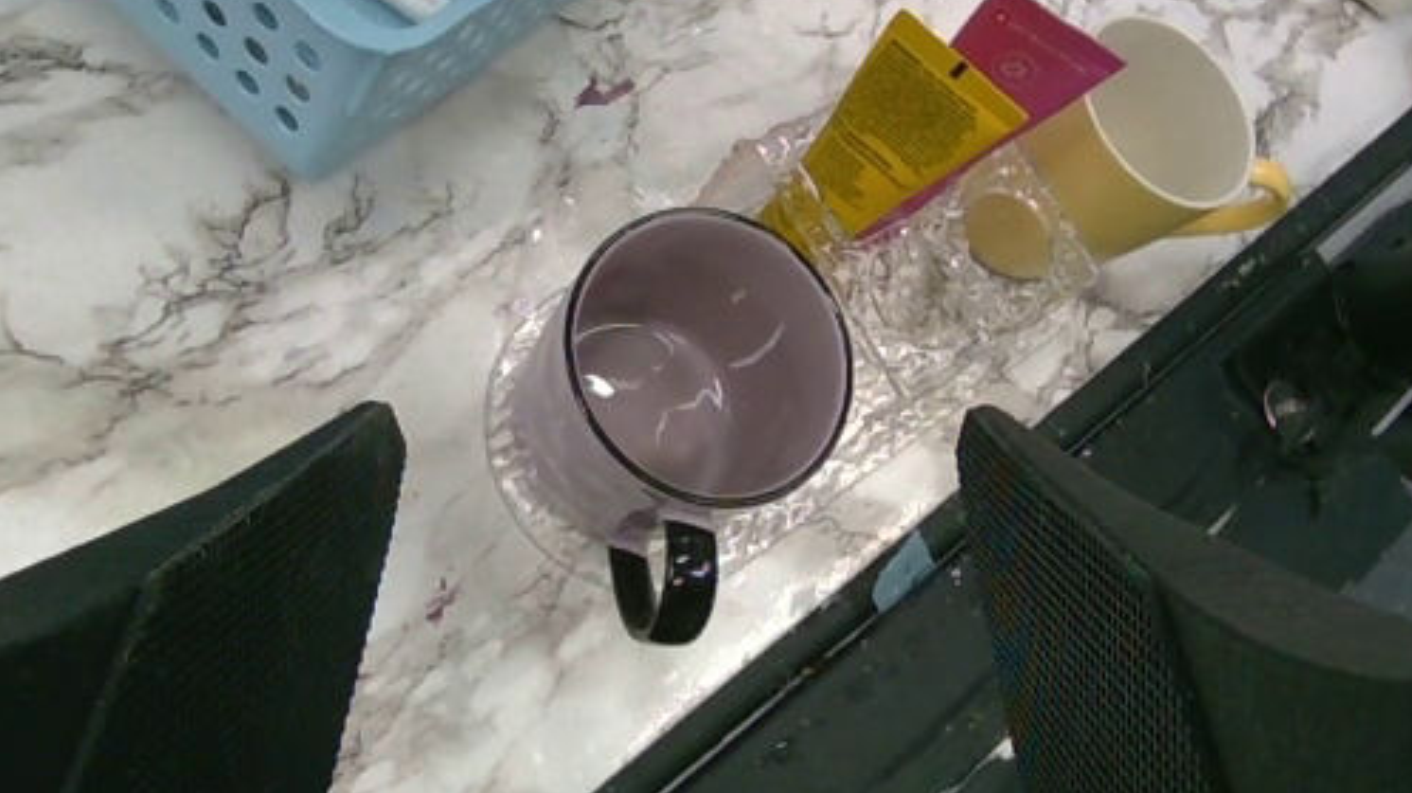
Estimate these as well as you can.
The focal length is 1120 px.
1. Quick check: the purple mug near x=683, y=390 wider than 0.1 m? Return a boolean.
False
2. Ranking the purple mug near x=683, y=390 and the yellow toothpaste tube by distance from the camera, which comes out farther?
purple mug
3. Tell me how far into the scene the cream mug near x=1126, y=189 sits, measured from the camera. Measure in metres. Digits only.
0.393
